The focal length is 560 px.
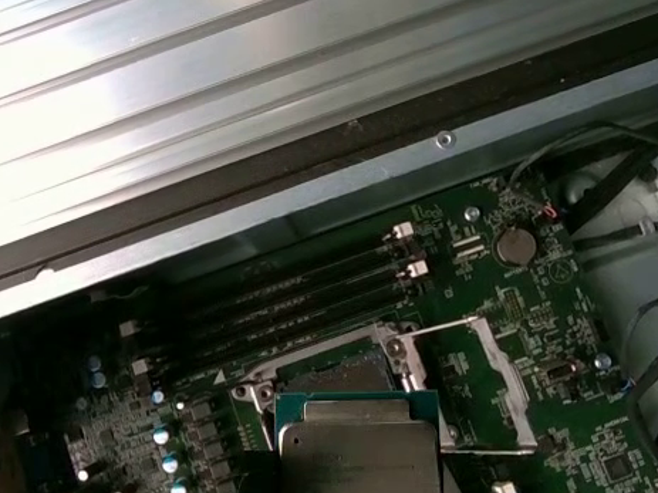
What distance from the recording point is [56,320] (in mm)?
279

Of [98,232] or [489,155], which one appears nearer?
[98,232]

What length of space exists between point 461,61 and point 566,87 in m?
0.191

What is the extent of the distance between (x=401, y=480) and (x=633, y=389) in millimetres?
179

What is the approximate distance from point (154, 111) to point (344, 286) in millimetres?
154

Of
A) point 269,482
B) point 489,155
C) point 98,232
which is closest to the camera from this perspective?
point 269,482

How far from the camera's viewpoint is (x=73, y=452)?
29.3 cm

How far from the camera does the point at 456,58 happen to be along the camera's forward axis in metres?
0.331

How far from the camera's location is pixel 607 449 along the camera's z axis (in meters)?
0.290

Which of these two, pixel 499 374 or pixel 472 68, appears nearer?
pixel 499 374

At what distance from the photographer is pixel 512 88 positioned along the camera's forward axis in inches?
6.06

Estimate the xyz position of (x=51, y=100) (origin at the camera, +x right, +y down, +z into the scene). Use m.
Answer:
(-0.166, -0.088, 0.330)

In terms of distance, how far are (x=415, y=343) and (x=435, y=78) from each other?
154mm

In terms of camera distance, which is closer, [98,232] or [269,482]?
[269,482]

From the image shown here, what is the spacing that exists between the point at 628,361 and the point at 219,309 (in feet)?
0.726

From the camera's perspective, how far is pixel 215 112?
329 mm

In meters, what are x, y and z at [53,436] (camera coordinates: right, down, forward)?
(-0.146, 0.101, 0.294)

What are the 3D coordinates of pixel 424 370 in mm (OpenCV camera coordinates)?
(48, 62, 283)

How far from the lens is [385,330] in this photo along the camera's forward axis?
0.963 ft

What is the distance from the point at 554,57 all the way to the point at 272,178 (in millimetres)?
85

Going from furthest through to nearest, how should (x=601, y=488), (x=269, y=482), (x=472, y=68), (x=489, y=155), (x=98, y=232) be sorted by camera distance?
(x=472, y=68)
(x=601, y=488)
(x=489, y=155)
(x=98, y=232)
(x=269, y=482)

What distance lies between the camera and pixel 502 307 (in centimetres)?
29.7

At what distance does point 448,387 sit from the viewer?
29.4 centimetres
